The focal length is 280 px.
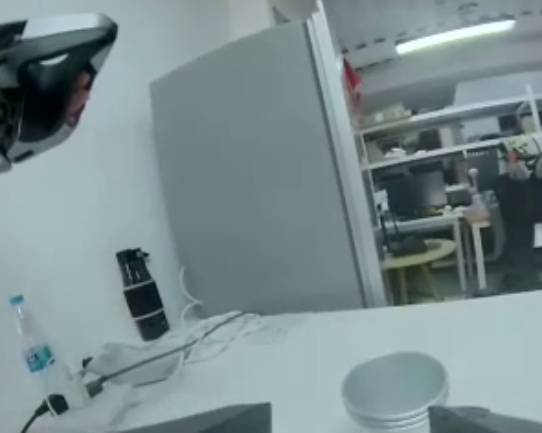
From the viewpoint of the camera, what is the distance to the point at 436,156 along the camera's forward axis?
2.739 meters

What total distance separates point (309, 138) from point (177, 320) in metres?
0.685

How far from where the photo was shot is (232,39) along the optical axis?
4.929 ft

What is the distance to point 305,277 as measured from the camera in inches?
27.79

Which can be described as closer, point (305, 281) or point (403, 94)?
point (305, 281)

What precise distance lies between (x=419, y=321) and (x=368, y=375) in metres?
0.297

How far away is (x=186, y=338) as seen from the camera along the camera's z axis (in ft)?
2.175

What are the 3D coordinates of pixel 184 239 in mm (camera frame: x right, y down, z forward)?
(-265, 65, 870)

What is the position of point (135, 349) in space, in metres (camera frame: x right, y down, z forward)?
(-0.327, 0.288, 0.592)

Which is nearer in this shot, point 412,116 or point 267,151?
point 267,151

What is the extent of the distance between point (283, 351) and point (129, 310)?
0.533m

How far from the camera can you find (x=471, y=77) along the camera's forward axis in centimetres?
294.5

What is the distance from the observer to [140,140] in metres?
0.960

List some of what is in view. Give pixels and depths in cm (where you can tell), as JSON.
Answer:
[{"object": "clear water bottle", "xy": [37, 353]}, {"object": "black flask", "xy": [136, 294], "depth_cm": 77.1}, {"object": "paper cups", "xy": [397, 415]}]

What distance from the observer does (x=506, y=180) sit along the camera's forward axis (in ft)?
4.471

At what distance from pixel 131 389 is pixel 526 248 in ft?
6.889

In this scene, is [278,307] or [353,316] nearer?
[353,316]

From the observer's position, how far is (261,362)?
456 mm
